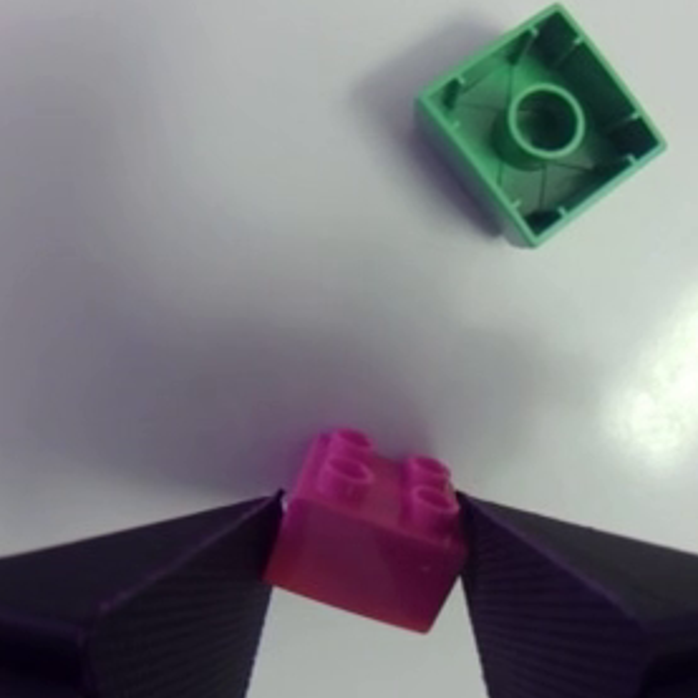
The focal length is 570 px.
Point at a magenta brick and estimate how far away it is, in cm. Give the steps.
Pixel: (376, 522)
Edge pixels: (283, 499), (463, 558)
Size in pixels = sqrt((463 - 283)^2 + (558 - 499)^2) = 189 px
True size ≈ 3.9 cm
Depth = focal length * true size / size in pixels = 570 * 3.9 / 189 = 11.8 cm
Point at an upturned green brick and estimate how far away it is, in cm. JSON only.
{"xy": [543, 122], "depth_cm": 9.4}
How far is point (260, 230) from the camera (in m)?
0.113
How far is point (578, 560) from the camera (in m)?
0.074
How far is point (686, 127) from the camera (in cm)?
10.5
